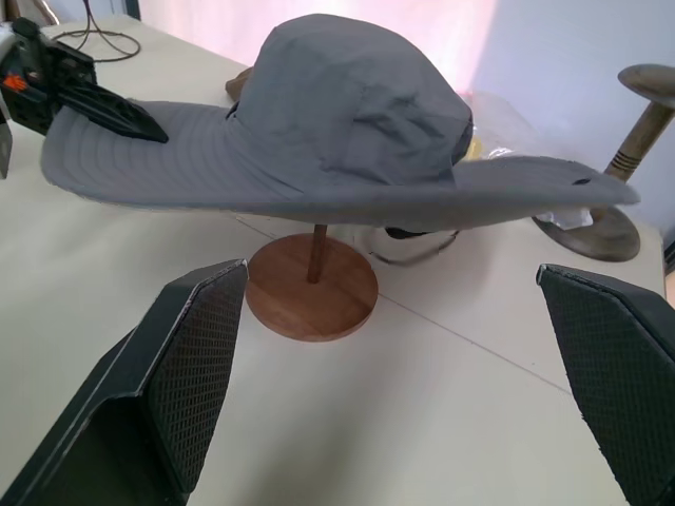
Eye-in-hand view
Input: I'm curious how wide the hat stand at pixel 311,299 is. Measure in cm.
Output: 13 cm
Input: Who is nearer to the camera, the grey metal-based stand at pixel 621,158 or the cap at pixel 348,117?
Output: the cap
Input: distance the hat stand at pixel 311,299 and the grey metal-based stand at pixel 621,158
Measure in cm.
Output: 40 cm
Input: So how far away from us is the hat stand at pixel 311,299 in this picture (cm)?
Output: 39 cm
